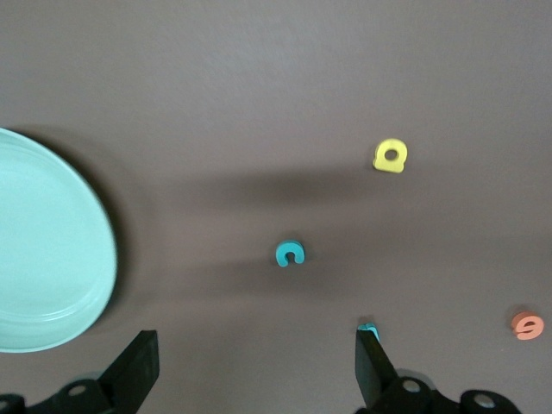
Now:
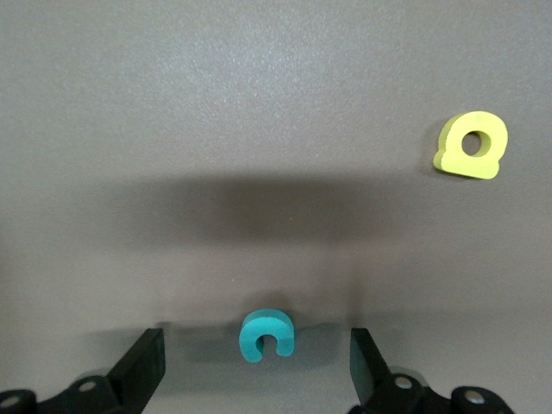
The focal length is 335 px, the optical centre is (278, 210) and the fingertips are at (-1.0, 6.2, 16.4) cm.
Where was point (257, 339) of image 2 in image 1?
[284, 254]
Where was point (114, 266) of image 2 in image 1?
[211, 219]
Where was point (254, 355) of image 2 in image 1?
[283, 263]
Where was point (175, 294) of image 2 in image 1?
[242, 233]
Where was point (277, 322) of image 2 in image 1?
[294, 245]
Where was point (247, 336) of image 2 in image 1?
[279, 253]
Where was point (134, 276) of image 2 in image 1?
[222, 223]
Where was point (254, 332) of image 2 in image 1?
[283, 251]
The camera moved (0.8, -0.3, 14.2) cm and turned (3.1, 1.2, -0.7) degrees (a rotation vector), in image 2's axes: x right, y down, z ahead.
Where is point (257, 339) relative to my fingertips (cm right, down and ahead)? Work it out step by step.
Same point in image 1: (284, 254)
Lens distortion: small
Without the rotation = (284, 254) rotated by (-3.1, -1.2, 0.7) degrees = (276, 273)
Disparity in y = 273 − 339 = -66 px
Pixels from centre = 273 − 210 = 63 px
Depth = (focal length × move down − pixels from centre × move ahead) / disparity = (335 × (-0.3) − 63 × 14.2) / (-66) = (-100.5 − 894.6) / (-66) = -995.1 / (-66) = 15.1 cm
Right of the camera = (x − centre x) × depth / focal length = (257 − 278) × 15.1 / 335 = -0.9 cm
Down from the camera = (y − centre y) × depth / focal length = (339 − 210) × 15.1 / 335 = 5.8 cm
From the fingertips = (right, down, depth) − fingertips = (-0.9, 5.8, 15.1) − (-1.0, 6.2, 16.4) = (0.1, -0.4, -1.3) cm
Between the fingers? yes
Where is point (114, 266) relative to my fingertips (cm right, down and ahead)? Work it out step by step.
Same point in image 1: (211, 219)
Lens distortion: small
Without the rotation = (211, 219) rotated by (-3.1, -1.2, 0.7) degrees = (203, 236)
Disparity in x = 203 − 114 = 89 px
Pixels from centre = 203 − 278 = -75 px
Depth = (focal length × move right − pixels from centre × move ahead) / disparity = (335 × 0.8 − (-75) × 14.2) / 89 = (268 − (-1065)) / 89 = 1333 / 89 = 15.0 cm
Right of the camera = (x − centre x) × depth / focal length = (114 − 278) × 15.0 / 335 = -7.3 cm
Down from the camera = (y − centre y) × depth / focal length = (266 − 210) × 15.0 / 335 = 2.5 cm
From the fingertips = (right, down, depth) − fingertips = (-7.3, 2.5, 15.0) − (-1.0, 6.2, 16.4) = (-6.3, -3.7, -1.4) cm
Between the fingers? no
